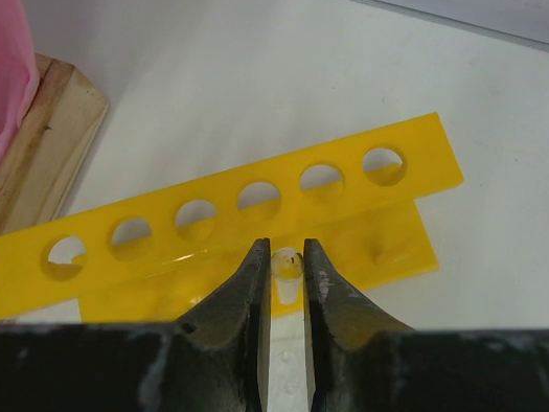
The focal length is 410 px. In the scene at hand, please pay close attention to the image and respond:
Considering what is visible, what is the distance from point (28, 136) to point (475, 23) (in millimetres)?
336

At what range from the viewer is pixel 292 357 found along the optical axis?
26.4 centimetres

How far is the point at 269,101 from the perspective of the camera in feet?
1.01

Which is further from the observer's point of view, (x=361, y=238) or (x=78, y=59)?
(x=78, y=59)

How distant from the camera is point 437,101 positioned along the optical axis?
0.30 metres

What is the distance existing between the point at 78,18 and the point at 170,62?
0.292 ft

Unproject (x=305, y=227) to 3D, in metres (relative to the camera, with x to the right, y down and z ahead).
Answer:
(0.015, 0.010, 0.193)

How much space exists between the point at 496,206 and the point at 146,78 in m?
0.28

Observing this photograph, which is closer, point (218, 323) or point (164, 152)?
point (218, 323)

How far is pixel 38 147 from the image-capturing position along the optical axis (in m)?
0.25

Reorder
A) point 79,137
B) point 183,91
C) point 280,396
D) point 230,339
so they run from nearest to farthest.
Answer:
point 230,339, point 280,396, point 79,137, point 183,91

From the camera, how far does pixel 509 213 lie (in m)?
0.28

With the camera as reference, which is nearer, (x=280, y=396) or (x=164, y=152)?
(x=280, y=396)

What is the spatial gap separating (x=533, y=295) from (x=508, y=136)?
115mm

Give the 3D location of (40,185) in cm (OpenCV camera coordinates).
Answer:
(-14.9, -1.3, 26.4)

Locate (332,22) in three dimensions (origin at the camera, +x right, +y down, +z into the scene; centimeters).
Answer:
(4.6, -14.7, 32.0)

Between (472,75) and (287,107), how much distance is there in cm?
14.6

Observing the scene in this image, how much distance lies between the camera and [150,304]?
264 mm

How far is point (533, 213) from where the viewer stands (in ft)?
0.91

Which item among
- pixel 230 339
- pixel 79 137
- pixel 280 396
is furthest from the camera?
pixel 79 137

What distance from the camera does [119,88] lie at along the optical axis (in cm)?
31.6

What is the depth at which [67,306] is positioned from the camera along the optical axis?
0.917ft

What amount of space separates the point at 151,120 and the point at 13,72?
0.09m
